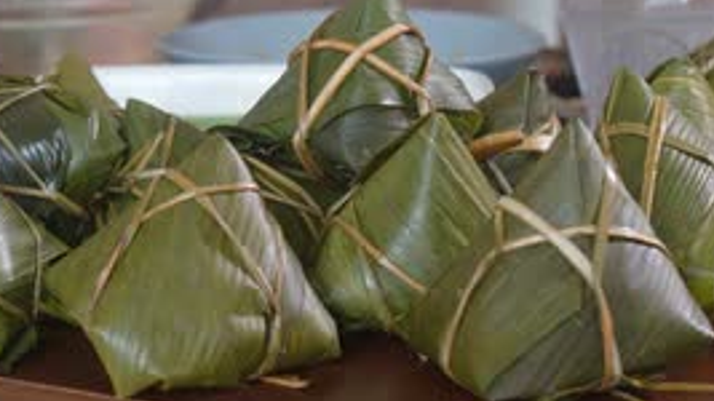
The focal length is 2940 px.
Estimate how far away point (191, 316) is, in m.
1.284
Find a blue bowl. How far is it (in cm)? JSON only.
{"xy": [298, 25], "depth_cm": 196.2}
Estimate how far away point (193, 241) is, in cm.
131.1
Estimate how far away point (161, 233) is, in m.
1.318
